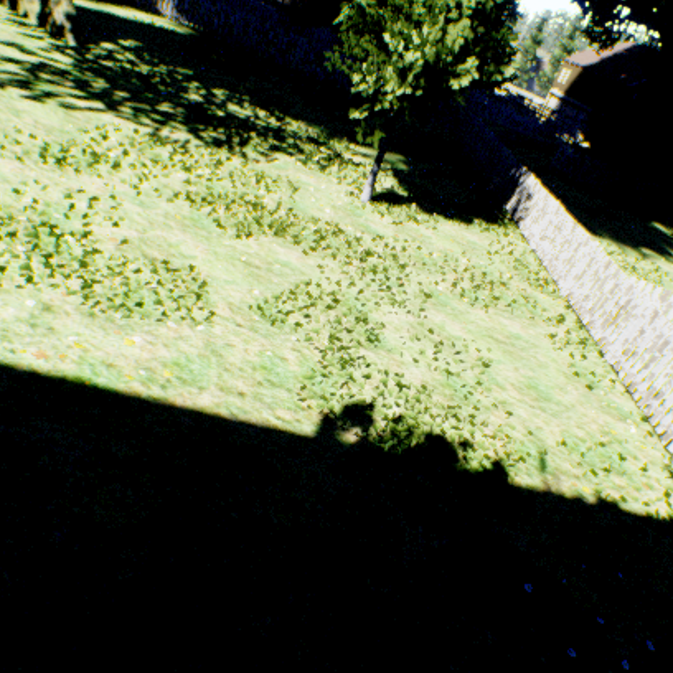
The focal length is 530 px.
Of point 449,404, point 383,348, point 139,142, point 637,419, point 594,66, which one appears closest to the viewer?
point 449,404

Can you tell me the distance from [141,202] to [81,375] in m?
4.05

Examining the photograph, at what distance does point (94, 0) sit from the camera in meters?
20.1

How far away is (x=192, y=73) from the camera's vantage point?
16610mm

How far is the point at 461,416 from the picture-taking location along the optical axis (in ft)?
20.6

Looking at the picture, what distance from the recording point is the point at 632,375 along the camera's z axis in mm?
8138

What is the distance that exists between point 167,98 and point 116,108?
86.1 inches

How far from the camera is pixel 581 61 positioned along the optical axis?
63.5m

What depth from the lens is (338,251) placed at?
913cm

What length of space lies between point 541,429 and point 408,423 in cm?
204

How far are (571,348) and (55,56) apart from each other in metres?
13.0

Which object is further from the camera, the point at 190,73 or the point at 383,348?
the point at 190,73

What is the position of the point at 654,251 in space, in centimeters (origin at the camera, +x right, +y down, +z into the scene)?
(1166, -309, 1829)

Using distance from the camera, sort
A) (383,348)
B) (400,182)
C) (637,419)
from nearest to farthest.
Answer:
(383,348), (637,419), (400,182)

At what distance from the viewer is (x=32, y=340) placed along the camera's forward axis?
17.2 feet

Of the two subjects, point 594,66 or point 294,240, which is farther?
point 594,66

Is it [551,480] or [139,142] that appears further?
[139,142]

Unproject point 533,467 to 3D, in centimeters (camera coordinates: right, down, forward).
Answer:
(232, 154, 590)

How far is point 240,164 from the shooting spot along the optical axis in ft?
36.3

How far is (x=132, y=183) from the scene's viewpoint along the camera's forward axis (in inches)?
344

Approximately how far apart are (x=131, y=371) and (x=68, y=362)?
1.74ft

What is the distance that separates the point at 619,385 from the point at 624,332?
3.11ft

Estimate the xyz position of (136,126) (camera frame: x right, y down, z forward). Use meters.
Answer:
(-4.05, -4.31, 11.58)
